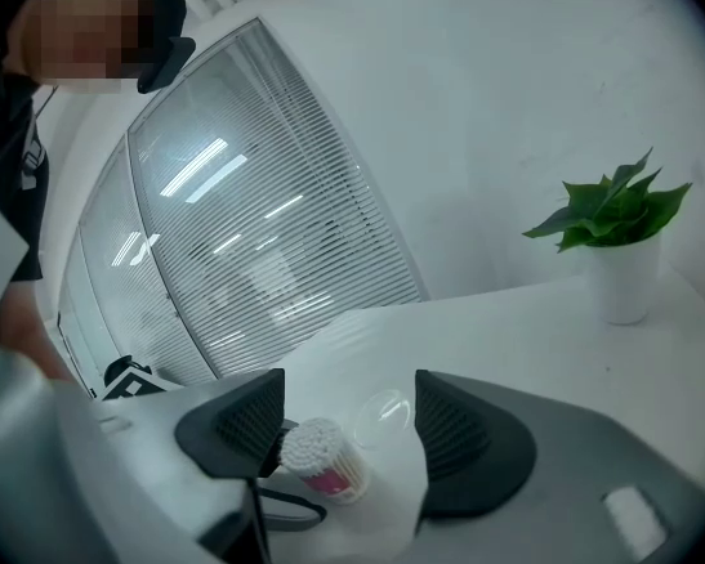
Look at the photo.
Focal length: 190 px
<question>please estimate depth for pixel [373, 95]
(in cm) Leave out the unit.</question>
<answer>55.1</answer>
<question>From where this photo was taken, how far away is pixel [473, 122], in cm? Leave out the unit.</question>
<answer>42.9</answer>
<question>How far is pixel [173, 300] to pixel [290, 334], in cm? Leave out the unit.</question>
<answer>66.5</answer>
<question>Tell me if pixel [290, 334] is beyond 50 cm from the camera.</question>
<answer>Yes</answer>
